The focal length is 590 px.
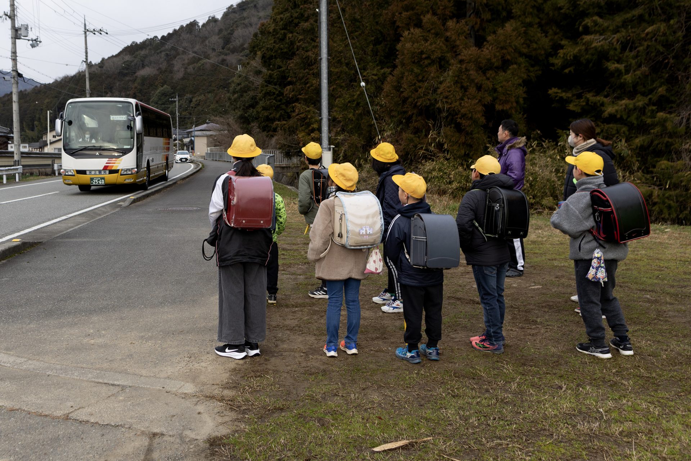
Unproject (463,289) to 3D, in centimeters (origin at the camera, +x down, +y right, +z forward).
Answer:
(72, 145, 721)

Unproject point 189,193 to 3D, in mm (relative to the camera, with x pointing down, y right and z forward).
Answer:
(-1324, -5559, 20828)

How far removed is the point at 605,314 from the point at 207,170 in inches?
1583

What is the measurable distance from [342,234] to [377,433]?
1629 millimetres

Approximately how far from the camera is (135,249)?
9.34 m

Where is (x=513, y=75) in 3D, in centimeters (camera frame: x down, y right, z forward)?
(-405, 440, 1533)

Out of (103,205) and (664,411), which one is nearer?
(664,411)

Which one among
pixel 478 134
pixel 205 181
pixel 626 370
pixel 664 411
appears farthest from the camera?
pixel 205 181

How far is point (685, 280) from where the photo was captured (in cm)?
757

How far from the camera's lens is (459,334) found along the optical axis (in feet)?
17.8

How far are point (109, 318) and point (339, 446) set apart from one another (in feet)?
10.9

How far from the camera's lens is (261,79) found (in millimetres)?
44219

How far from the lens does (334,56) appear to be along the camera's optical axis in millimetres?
22141

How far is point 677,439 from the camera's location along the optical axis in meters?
3.33

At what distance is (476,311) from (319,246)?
2362mm

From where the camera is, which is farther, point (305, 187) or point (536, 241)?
point (536, 241)

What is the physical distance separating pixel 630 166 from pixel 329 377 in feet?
46.3

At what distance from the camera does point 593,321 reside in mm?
4703

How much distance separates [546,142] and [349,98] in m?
6.88

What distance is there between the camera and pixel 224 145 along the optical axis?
240ft

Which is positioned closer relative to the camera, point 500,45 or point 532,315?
point 532,315

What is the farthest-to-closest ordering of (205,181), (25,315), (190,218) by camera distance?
(205,181) > (190,218) > (25,315)

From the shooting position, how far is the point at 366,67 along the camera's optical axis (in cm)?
2067
